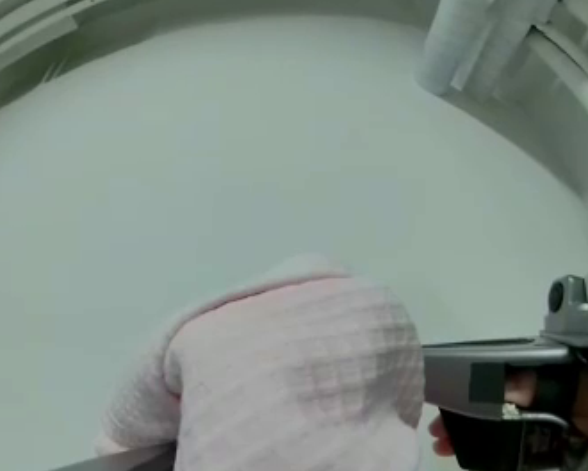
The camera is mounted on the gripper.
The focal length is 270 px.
camera to the spot at <73, 150> longer than camera to the spot at <255, 234>? Answer yes or no. yes
Quick one: depth of the spot at <86, 168>, in millimeters? 689 millimetres
Need to know the nearer one: the spot at <369, 100> or the spot at <77, 197>. the spot at <77, 197>
how far away is the spot at <257, 148> from the spot at <77, 197>
(Unit: millimeters) 521 millimetres
